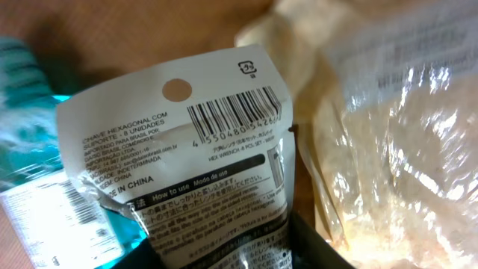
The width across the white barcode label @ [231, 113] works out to 1.2 centimetres.
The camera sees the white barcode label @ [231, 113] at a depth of 7.3 centimetres.
